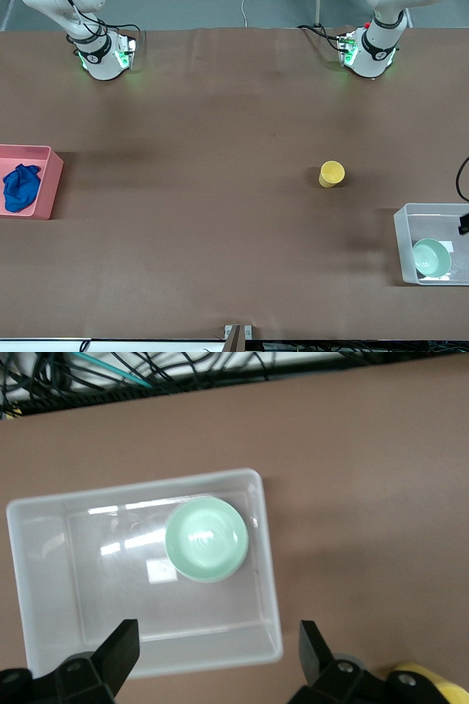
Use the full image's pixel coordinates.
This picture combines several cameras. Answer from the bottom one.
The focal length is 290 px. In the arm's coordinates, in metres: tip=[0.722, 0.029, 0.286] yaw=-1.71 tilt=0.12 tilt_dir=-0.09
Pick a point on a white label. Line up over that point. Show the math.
White label: pixel (161, 570)
Where the gripper would land: (232, 576)
Gap right in the picture ~ -0.110 m
Gap up in the picture ~ 0.012 m
Picture right, in the arm's axes = (cos(yaw), sin(yaw)) = (cos(-1.71), sin(-1.71)) = (-0.139, -0.990)
Picture up, in the arm's axes = (-sin(yaw), cos(yaw)) = (0.990, -0.139)
Move = gap right * picture right + gap up * picture up = -0.110 * (-0.139, -0.990) + 0.012 * (0.990, -0.139) = (0.027, 0.107) m
New position = tip + move = (0.722, 0.029) + (0.027, 0.107) = (0.749, 0.136) m
Length of the move = sqrt(0.027**2 + 0.107**2) = 0.110 m
Lined up to begin with (within 0.02 m)? 0.110 >= 0.02, so no
